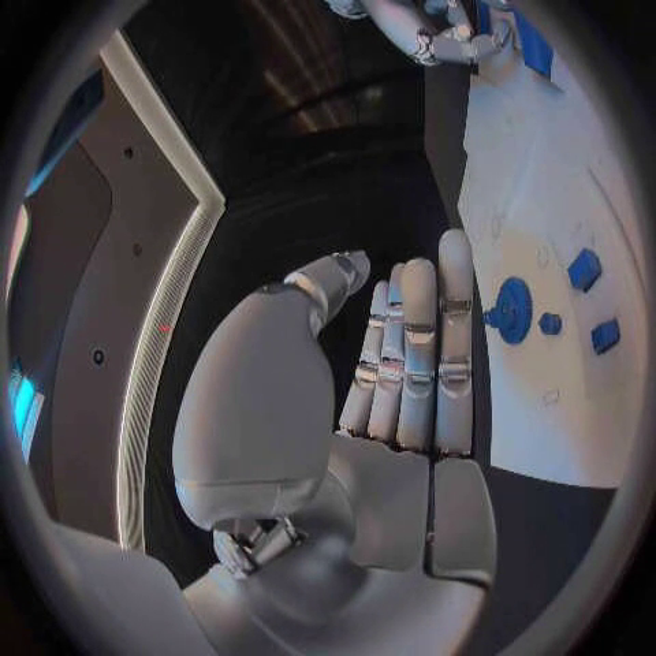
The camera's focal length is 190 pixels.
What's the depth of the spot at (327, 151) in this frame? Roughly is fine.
39 inches
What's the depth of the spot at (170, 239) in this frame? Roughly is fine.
50 inches
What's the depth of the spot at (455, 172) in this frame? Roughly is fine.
11 inches
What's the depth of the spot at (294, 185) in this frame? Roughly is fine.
42 inches
